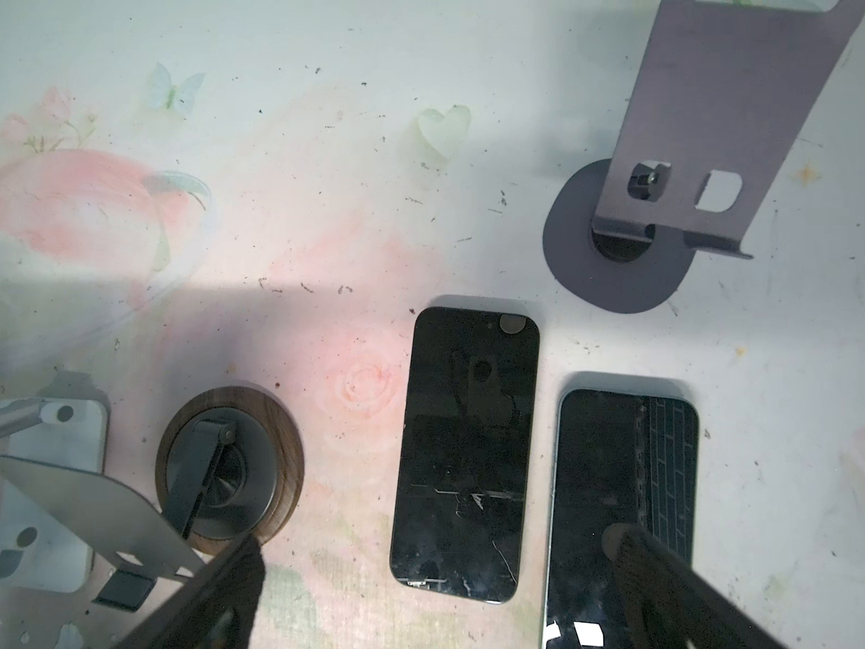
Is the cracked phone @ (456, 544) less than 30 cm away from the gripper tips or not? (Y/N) Y
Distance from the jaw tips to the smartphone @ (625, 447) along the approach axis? Roughly 9.1 cm
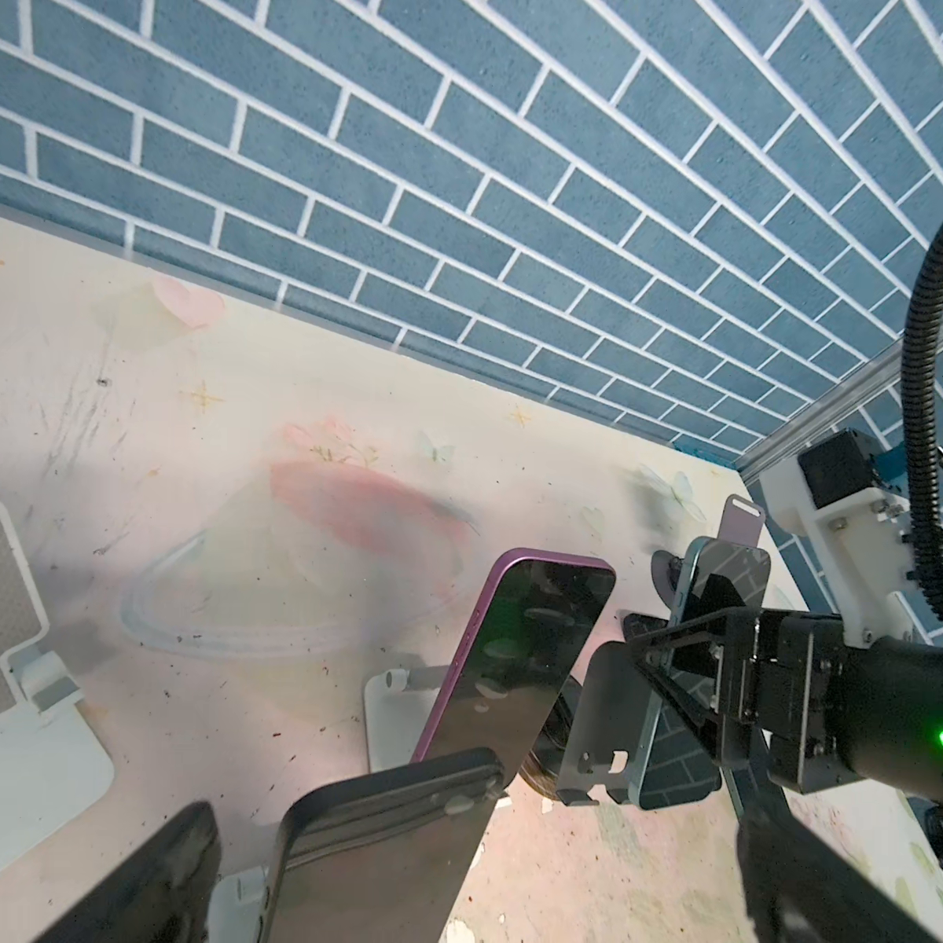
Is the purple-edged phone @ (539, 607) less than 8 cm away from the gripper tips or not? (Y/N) N
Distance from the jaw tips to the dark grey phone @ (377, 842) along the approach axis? Roughly 3.3 cm
